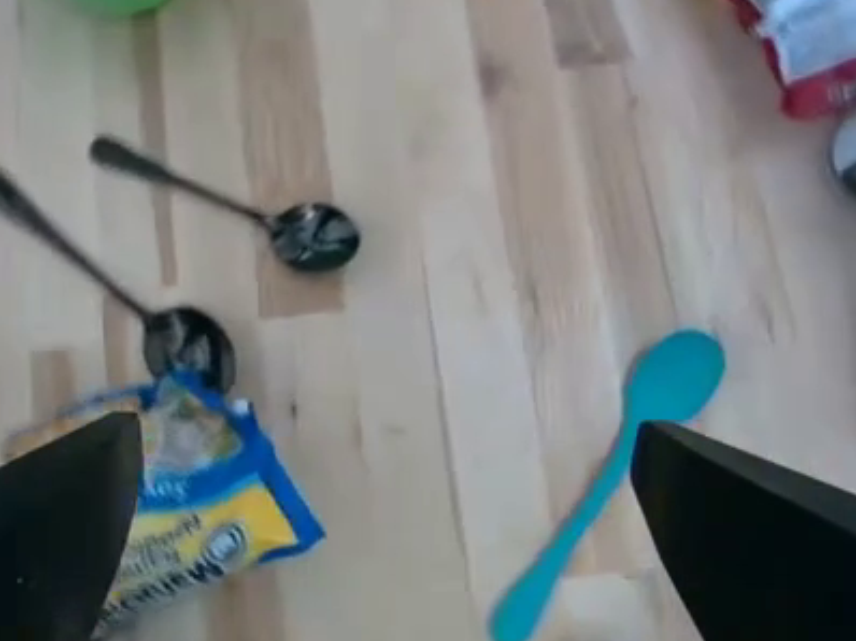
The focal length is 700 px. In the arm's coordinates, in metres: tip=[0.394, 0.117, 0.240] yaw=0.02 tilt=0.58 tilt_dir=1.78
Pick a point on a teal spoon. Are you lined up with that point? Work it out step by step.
Teal spoon: at (678, 368)
Where the gripper would land: (410, 469)
Offset right in the picture ≈ 0.129 m
Offset up in the picture ≈ 0.047 m
Picture right, in the arm's axes = (cos(yaw), sin(yaw)) = (cos(0.02), sin(0.02)) = (1.000, 0.020)
Picture up, in the arm's axes = (-sin(yaw), cos(yaw)) = (-0.020, 1.000)
Move = offset right * picture right + offset up * picture up = 0.129 * (1.000, 0.020) + 0.047 * (-0.020, 1.000) = (0.128, 0.050) m
New position = tip + move = (0.394, 0.117) + (0.128, 0.050) = (0.522, 0.167) m
Distance to move = sqrt(0.128^2 + 0.050^2) = 0.137 m
Lined up (within 0.02 m)? 0.137 >= 0.02, so no
